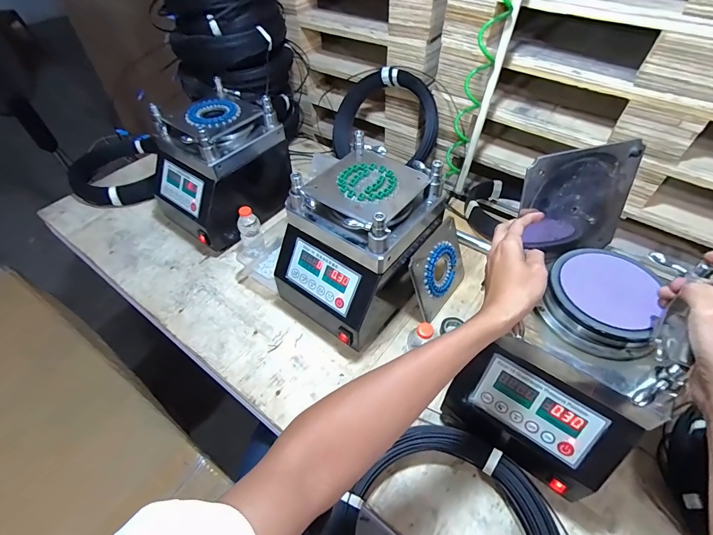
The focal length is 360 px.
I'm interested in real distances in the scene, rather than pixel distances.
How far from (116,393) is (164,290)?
30.7 cm

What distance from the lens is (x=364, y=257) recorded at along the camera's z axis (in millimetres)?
595

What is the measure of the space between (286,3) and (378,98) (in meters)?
0.392

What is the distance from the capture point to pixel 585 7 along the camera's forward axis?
710mm

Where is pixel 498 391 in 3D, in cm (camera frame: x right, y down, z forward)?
(20.5, 17.9, 52.1)

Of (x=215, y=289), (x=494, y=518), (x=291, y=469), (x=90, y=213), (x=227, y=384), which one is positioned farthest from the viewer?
(x=90, y=213)

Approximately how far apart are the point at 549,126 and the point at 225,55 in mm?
884

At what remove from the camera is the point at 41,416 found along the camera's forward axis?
0.870 m

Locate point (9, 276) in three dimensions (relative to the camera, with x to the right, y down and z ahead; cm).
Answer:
(-99.7, 2.6, 103.7)

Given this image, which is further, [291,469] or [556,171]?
[556,171]

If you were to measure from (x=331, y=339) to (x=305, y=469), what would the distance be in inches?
17.60

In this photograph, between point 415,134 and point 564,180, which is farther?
point 415,134

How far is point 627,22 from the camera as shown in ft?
2.241

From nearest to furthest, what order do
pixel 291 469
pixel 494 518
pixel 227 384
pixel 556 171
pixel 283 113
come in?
pixel 291 469 < pixel 556 171 < pixel 494 518 < pixel 227 384 < pixel 283 113

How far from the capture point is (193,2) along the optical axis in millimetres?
936

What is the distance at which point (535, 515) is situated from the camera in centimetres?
50.4

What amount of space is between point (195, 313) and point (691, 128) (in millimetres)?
1086

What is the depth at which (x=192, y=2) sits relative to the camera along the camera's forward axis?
0.934 metres

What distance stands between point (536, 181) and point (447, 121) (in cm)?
62.0

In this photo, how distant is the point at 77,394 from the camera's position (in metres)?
0.885

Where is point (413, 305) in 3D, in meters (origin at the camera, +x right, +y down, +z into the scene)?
(0.126, 0.083, 0.792)

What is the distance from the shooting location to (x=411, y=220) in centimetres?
64.2
